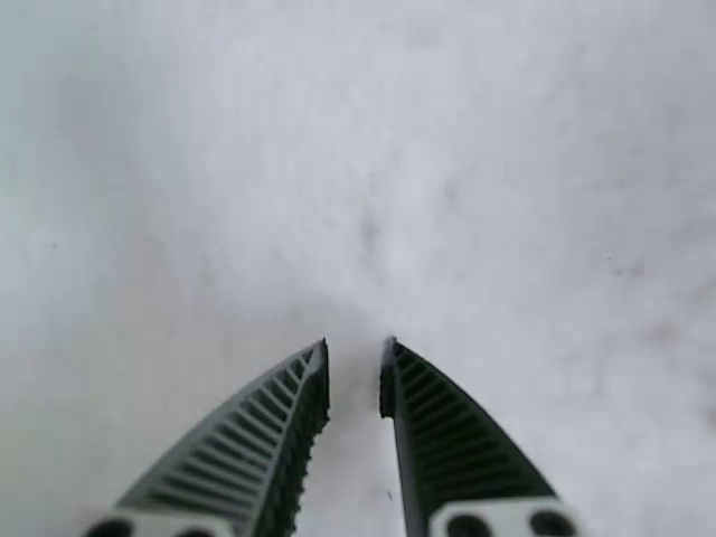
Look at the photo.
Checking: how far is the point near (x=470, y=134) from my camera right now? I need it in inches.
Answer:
6.1
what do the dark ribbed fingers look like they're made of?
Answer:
black plastic or rubber
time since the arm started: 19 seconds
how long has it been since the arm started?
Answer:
19 seconds
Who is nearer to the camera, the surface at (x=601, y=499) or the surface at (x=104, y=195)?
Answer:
surface at (x=601, y=499)
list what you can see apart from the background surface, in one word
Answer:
gripper
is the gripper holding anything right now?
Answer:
no, there's nothing between its fingers.
